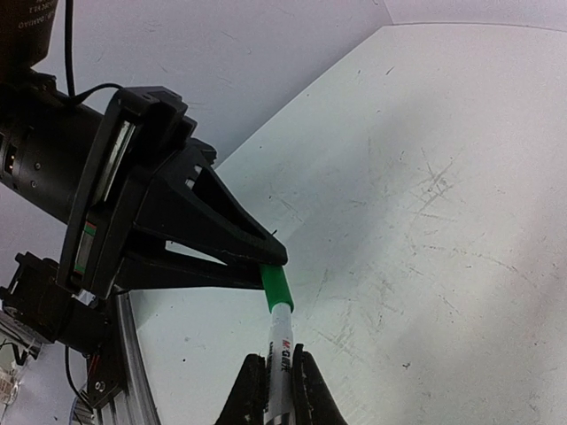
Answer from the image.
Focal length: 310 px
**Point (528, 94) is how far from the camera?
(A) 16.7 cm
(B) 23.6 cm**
(B) 23.6 cm

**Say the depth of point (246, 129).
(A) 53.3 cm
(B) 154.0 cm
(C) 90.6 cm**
(A) 53.3 cm

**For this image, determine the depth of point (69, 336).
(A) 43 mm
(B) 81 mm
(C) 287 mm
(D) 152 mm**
(C) 287 mm

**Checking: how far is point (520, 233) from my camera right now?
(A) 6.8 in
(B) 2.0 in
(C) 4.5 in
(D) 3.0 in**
(A) 6.8 in

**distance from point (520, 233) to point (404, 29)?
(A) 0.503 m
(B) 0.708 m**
(A) 0.503 m

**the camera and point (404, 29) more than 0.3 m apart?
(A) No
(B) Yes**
(B) Yes

